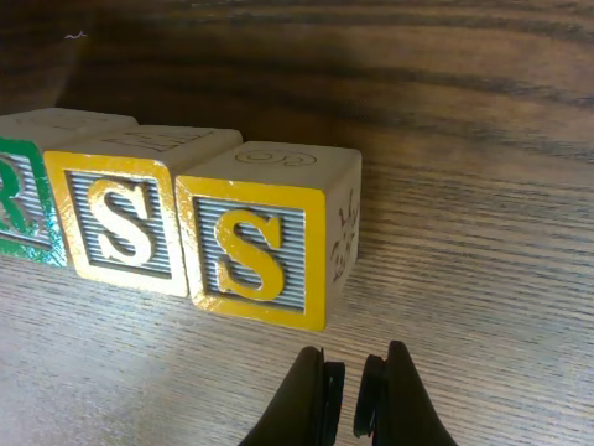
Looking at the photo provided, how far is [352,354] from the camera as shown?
0.118 m

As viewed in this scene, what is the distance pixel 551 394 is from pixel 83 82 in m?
0.151

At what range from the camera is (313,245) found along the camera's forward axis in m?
0.072

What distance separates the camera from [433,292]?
101 millimetres

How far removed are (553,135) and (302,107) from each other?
54 mm

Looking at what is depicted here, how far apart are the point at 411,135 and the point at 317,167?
2.5 cm

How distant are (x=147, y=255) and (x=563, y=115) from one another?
0.090 meters

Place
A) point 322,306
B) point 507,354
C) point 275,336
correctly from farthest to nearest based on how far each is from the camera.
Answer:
point 275,336 > point 507,354 > point 322,306

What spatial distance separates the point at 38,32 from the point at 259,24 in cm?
6.4

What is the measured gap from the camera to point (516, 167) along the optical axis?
8.3 cm

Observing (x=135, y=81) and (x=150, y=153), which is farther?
(x=135, y=81)

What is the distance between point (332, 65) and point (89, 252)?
0.224 feet

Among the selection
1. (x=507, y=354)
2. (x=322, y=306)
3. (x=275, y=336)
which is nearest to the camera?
(x=322, y=306)

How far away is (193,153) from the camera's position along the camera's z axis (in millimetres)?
83

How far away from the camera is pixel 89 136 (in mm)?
94

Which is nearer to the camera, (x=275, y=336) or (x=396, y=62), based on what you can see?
(x=396, y=62)

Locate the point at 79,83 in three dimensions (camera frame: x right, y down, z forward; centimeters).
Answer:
(-5.9, -3.8, 11.3)

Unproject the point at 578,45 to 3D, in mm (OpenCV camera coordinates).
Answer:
(53, -33, 71)

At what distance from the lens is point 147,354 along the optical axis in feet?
0.495

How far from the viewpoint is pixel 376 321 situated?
0.363 feet

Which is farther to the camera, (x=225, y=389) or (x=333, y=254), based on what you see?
(x=225, y=389)

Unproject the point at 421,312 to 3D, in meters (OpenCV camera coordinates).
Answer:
(0.033, 0.024, 0.105)

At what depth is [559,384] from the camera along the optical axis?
0.325ft
